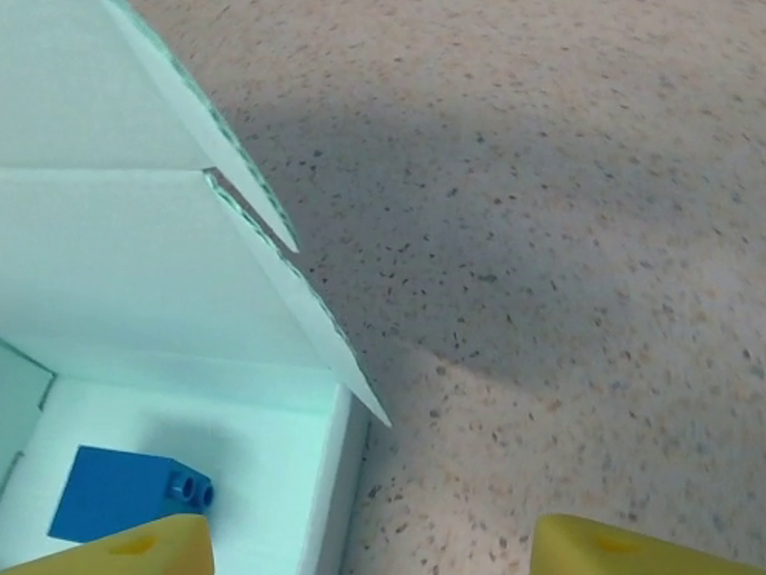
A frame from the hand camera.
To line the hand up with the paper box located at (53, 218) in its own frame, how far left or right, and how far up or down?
left 7.2 cm, then up 3.3 cm
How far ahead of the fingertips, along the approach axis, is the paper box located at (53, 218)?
~6.4 cm
